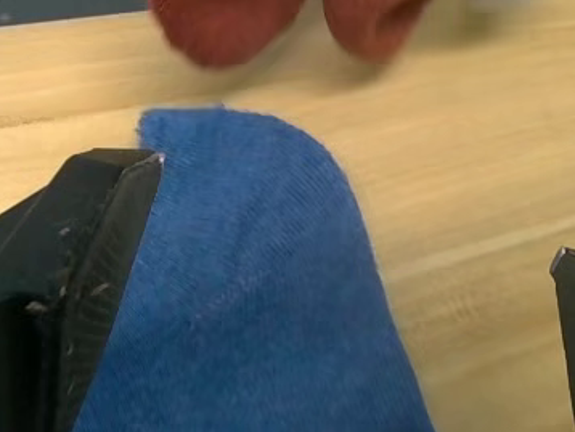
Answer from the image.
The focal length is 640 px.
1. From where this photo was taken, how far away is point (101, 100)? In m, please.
0.210
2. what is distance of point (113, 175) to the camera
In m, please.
0.082
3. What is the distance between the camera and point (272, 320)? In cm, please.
17.1
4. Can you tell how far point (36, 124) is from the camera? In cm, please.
20.3
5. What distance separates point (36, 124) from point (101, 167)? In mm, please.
134
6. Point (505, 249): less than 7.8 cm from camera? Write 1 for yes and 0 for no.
0
